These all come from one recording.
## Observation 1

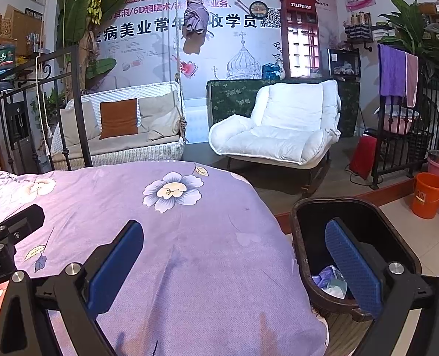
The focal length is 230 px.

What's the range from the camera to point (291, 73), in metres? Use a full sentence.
From the lens, point (291, 73) is about 2.54 metres away.
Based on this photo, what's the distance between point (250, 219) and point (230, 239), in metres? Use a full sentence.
From point (250, 219) to point (230, 239) it is 0.06 metres.
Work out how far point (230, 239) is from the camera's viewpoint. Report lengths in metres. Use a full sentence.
Measured from the camera, point (230, 239) is 0.33 metres away.
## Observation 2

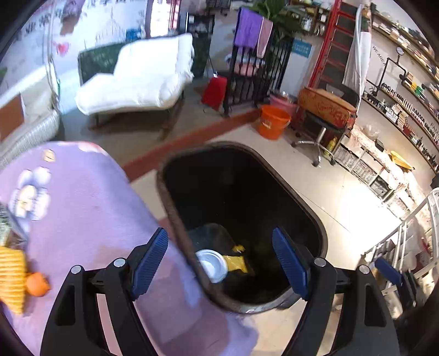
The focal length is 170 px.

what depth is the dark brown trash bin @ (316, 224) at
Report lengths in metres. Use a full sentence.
The camera is separated from the dark brown trash bin @ (316, 224) by 0.24 metres.
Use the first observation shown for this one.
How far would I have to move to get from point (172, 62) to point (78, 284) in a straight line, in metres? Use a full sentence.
Measured point to point, point (172, 62) and point (78, 284) are 2.79 metres apart.
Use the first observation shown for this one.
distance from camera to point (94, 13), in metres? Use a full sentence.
Judging by eye, point (94, 13) is 1.53 metres from the camera.
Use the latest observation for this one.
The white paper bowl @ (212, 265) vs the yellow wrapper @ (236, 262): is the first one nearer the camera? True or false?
True.
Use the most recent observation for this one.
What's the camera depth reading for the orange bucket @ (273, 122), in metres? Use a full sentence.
The camera sees the orange bucket @ (273, 122) at a depth of 1.38 metres.
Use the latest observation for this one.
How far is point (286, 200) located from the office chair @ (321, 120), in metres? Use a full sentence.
The straight-line distance between point (286, 200) and the office chair @ (321, 120) is 1.24 metres.
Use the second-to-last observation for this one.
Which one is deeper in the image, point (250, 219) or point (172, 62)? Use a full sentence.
Of point (172, 62) and point (250, 219), the one farther from the camera is point (172, 62).
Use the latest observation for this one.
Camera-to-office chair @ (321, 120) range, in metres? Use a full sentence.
Judging by eye, the office chair @ (321, 120) is 1.14 metres from the camera.
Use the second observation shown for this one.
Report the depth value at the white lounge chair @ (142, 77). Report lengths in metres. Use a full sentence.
Measured from the camera, the white lounge chair @ (142, 77) is 1.11 metres away.
